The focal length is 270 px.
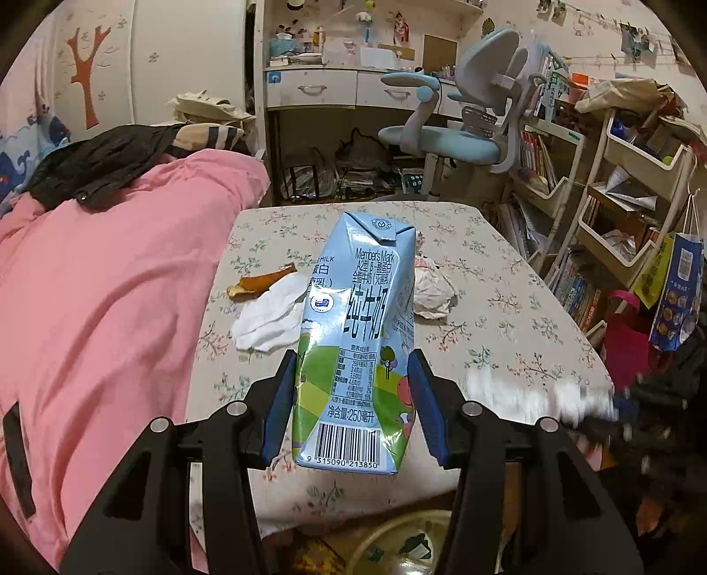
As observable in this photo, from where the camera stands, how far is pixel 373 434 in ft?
0.315

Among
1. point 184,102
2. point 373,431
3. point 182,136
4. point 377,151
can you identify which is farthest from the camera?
point 377,151

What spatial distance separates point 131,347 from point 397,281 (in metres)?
0.247

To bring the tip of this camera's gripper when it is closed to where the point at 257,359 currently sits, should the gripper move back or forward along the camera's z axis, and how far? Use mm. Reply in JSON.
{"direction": "forward", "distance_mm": 126}

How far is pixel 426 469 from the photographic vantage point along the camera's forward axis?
18.0 cm

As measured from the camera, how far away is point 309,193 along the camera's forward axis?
151.7 cm

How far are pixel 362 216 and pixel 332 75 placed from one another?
1.233 m

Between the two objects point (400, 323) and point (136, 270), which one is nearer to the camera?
point (400, 323)

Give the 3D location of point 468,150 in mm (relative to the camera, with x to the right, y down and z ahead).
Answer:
(345, -406, 678)

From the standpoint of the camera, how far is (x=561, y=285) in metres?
0.786

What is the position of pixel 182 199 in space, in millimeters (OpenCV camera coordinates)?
(-341, -178, 452)

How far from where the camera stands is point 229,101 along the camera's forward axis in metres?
0.898

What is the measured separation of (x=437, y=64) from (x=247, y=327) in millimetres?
2011

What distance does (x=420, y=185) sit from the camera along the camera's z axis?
5.015 ft

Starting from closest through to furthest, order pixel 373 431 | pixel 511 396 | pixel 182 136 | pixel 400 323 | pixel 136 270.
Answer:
1. pixel 373 431
2. pixel 400 323
3. pixel 511 396
4. pixel 136 270
5. pixel 182 136

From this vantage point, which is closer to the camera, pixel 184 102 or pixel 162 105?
pixel 184 102

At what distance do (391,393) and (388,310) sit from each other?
1.43 inches

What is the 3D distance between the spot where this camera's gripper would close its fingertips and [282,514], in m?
0.150

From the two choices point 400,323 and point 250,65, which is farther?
point 250,65

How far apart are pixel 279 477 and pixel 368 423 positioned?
13.4 centimetres

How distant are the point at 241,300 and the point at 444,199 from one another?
1.068 meters

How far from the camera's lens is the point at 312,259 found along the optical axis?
394mm

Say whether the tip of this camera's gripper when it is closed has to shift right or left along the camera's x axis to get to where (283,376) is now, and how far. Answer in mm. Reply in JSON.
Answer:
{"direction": "left", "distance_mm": 26}

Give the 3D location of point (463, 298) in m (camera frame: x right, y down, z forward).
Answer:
(0.151, 0.015, 0.345)

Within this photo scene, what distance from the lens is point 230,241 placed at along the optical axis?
0.411m

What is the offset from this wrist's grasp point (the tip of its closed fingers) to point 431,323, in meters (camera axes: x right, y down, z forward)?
(0.094, 0.007, 0.180)

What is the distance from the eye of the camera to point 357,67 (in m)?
0.950
